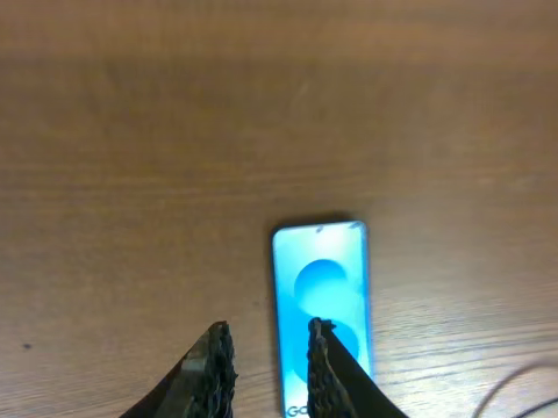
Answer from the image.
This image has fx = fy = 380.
(1) Which is nearer in depth, the point at (483, 167) or the point at (315, 265)?
A. the point at (483, 167)
B. the point at (315, 265)
Solution: B
(2) What is the distance between the camera and the point at (474, 360)?
A. 17.2 centimeters
B. 33.9 centimeters
Solution: B
(3) What's the depth to the point at (231, 181)?
A. 58.6 centimeters
B. 27.7 centimeters
Solution: B
(4) How far from the camera would you say the point at (62, 93) is?
A. 6.5 centimeters
B. 24.6 centimeters
C. 12.7 centimeters
D. 3.4 centimeters
Solution: B
